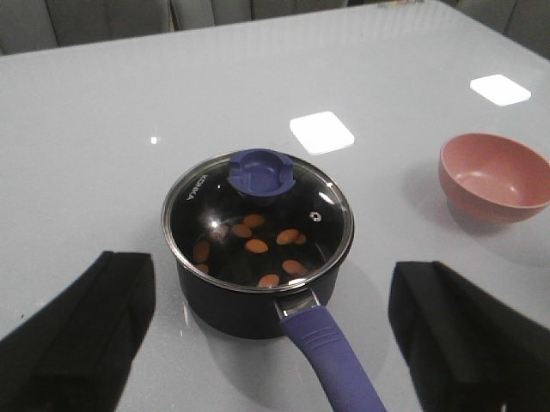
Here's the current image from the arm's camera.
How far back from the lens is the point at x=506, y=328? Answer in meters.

0.075

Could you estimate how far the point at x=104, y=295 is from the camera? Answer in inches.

3.4

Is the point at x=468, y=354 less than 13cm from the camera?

Yep

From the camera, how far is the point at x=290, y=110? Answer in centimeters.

67.3

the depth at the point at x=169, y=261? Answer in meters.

0.444

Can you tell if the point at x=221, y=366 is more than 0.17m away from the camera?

Yep

